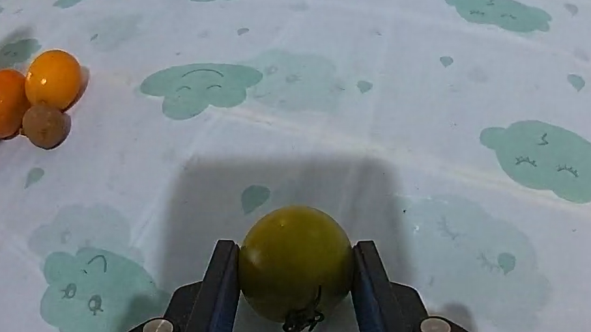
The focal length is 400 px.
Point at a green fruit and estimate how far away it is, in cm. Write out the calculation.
Pixel: (294, 259)
Edges: (252, 226), (336, 304)
Span in pixels = √((336 - 252)² + (304 - 226)²) = 115 px
Actual span ≈ 3.1 cm
Depth = focal length × actual span / span in pixels = 400 × 3.1 / 115 = 10.8 cm
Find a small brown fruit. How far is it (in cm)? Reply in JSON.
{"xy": [44, 124], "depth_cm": 18.3}
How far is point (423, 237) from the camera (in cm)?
13.7
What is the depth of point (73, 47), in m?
0.262
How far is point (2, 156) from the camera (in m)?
0.195
